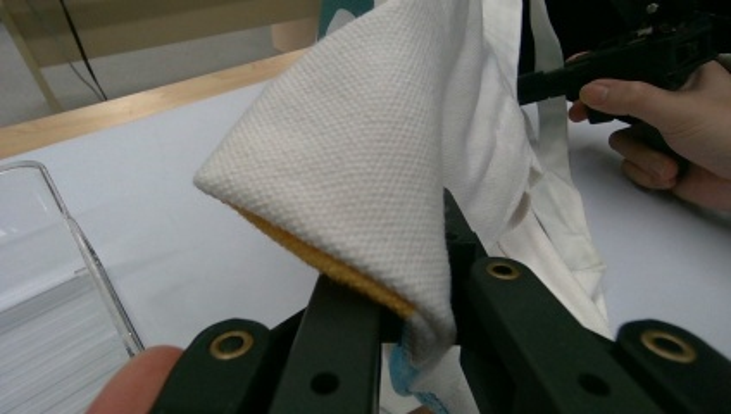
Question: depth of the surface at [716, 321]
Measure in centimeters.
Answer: 21.5cm

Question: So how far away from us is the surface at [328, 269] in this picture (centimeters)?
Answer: 7.1cm

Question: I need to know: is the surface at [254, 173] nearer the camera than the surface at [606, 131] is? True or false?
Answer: true

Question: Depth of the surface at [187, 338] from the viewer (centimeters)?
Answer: 19.8cm

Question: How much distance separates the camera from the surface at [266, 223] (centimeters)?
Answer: 7.3cm

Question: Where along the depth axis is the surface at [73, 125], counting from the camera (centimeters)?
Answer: 37.0cm

